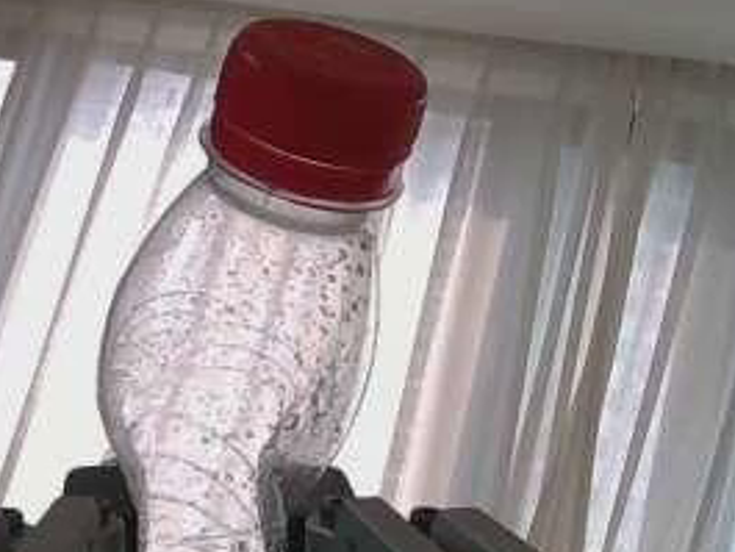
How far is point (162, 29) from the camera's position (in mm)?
3131

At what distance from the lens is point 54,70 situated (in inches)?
124.19

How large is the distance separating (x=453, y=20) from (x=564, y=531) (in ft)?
4.110

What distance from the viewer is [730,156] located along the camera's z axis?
2873 millimetres

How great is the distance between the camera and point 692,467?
2.646 meters

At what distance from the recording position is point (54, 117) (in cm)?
310.3

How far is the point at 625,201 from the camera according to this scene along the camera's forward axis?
2.830 metres

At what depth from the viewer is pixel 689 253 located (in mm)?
2804

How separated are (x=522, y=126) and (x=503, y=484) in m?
0.915

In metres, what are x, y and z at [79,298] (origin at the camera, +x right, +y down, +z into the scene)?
(-0.789, 0.061, 2.904)

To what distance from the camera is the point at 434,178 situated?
9.486ft

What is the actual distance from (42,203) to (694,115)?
1742mm

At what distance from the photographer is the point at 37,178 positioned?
3.050m

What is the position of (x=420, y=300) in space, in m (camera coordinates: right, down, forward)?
(0.120, 0.060, 2.806)

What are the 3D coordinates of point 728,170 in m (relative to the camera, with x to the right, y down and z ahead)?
(0.858, -0.262, 2.861)
